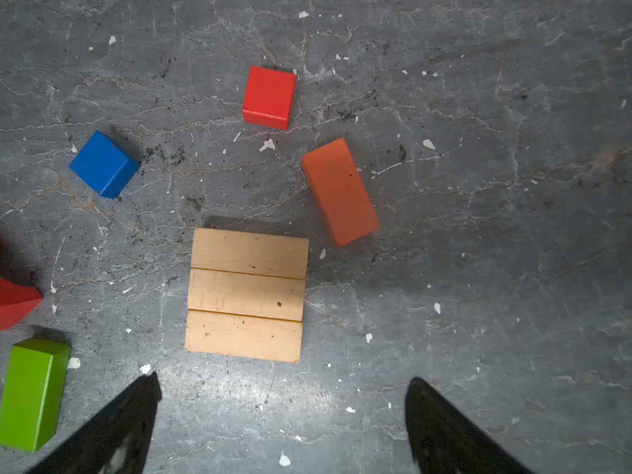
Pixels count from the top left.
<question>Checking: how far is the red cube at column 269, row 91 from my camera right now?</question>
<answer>17.1 cm.</answer>
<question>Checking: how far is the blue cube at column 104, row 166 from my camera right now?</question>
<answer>17.3 cm.</answer>
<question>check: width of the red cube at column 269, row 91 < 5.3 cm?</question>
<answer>Yep.</answer>
